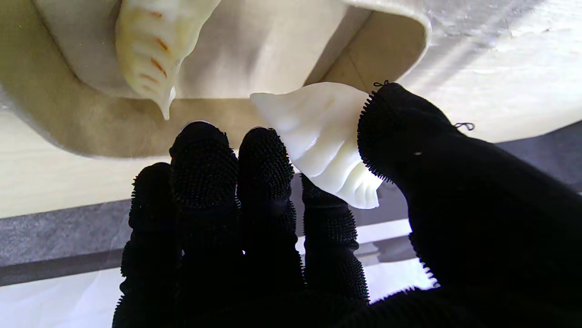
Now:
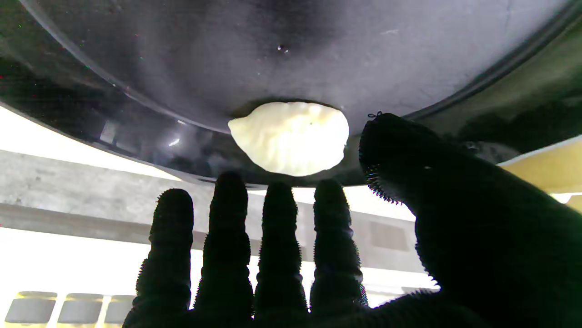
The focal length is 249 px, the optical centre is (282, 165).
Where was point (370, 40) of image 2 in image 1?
out of view
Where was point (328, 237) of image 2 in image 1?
moved
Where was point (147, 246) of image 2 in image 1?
[18, 285]
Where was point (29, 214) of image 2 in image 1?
out of view
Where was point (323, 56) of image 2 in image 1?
out of view
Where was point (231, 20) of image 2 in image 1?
out of view
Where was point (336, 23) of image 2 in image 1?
out of view
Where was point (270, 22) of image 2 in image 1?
out of view
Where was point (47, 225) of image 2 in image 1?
out of view
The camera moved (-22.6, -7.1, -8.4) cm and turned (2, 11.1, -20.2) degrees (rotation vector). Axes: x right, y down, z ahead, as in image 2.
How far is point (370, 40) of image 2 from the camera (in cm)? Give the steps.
Same point in image 1: out of view, so can't triangulate
Depth by eye ≈ 9.6 cm
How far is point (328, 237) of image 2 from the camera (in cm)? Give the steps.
Same point in image 1: it moved, so can't triangulate
Depth by eye ≈ 12.3 cm
